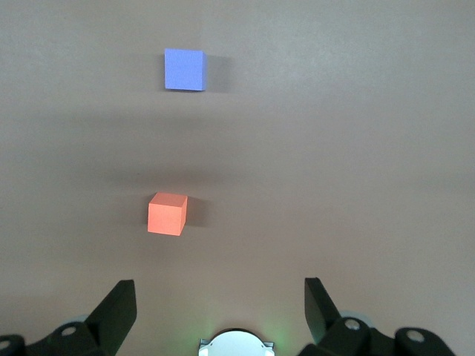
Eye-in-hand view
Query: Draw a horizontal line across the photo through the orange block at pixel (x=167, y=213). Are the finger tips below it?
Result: Yes.
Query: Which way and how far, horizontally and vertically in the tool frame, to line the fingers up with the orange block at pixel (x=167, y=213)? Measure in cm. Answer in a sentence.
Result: To center the orange block at pixel (x=167, y=213) on the tool axis, the gripper moves 11.8 centimeters left and 4.5 centimeters down.
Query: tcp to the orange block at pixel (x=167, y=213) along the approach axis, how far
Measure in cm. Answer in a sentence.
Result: Measured along the approach axis, the fingertips are short of the orange block at pixel (x=167, y=213) by 36.4 centimeters.
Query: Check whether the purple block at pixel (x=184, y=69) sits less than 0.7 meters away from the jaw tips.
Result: Yes.
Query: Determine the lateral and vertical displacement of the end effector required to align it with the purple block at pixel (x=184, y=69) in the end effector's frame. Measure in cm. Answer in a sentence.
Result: The alignment correction needed for the purple block at pixel (x=184, y=69) in the end effector's frame is 7.3 centimeters left and 19.8 centimeters up.
